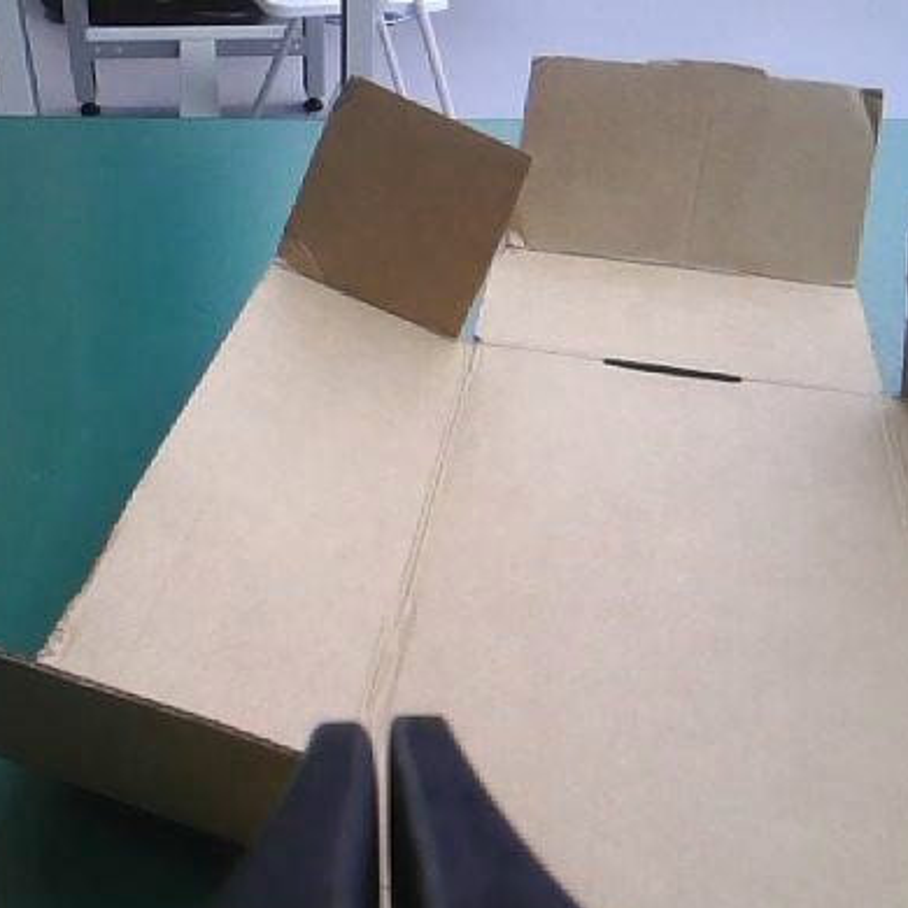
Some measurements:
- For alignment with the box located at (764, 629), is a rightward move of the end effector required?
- yes
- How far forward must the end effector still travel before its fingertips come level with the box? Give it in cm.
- 23.5 centimetres
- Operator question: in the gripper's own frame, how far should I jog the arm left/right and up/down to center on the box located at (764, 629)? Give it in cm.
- 12.9 centimetres right and 10.1 centimetres down
